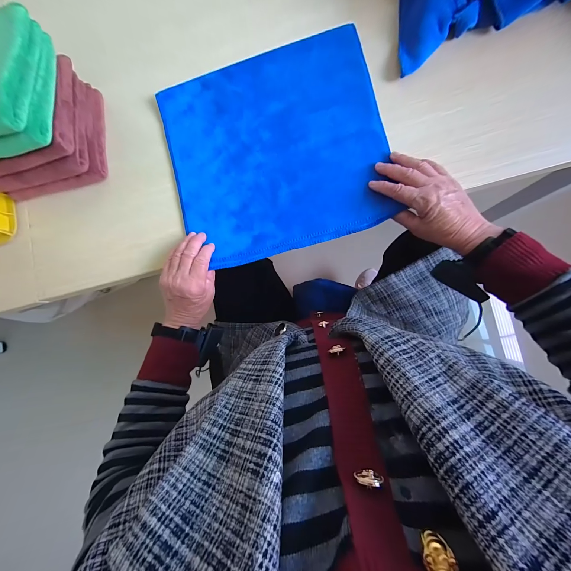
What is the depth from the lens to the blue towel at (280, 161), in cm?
39.9
